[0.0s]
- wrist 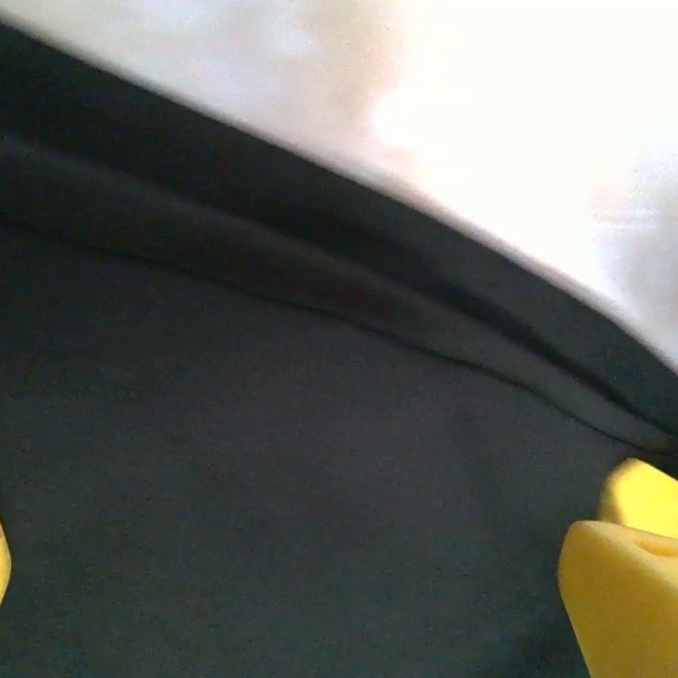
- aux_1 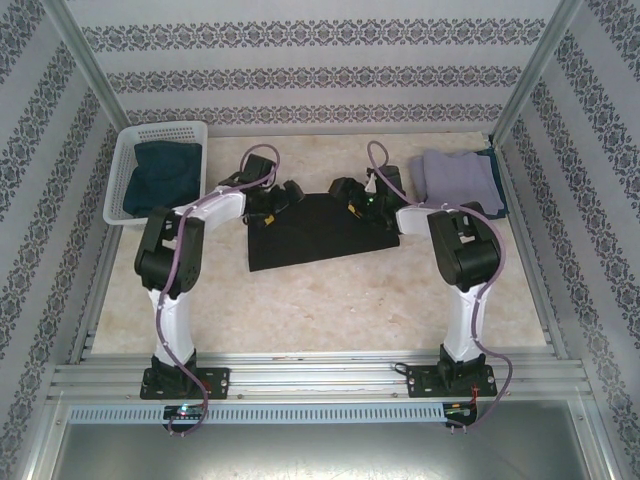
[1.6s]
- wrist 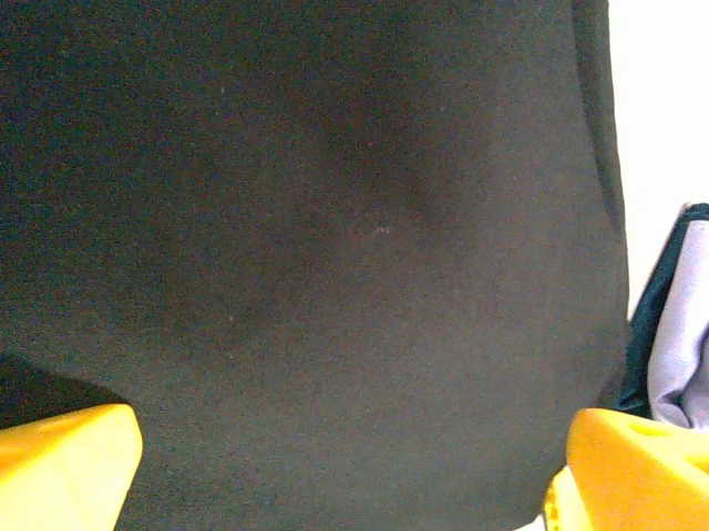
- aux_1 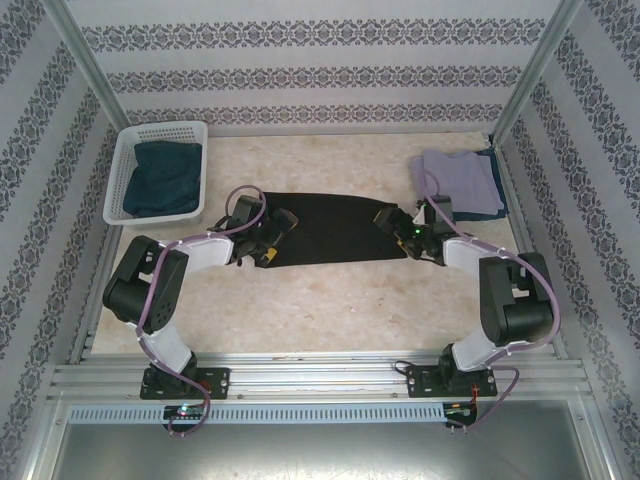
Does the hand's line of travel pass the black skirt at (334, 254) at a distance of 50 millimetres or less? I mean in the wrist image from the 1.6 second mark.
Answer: Yes
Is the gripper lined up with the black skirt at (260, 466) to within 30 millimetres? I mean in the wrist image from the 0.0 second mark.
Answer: Yes
